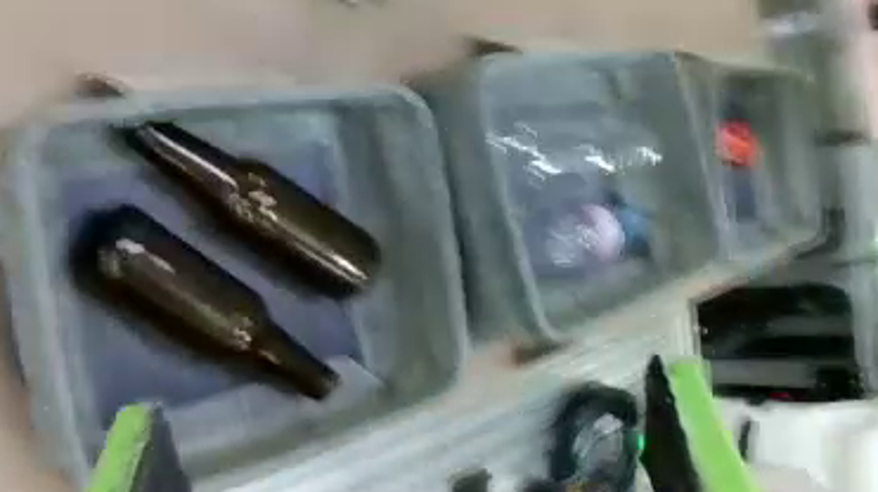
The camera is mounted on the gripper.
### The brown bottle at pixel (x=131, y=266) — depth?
0.482 meters.

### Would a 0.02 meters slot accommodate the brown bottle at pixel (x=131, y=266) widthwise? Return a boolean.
False

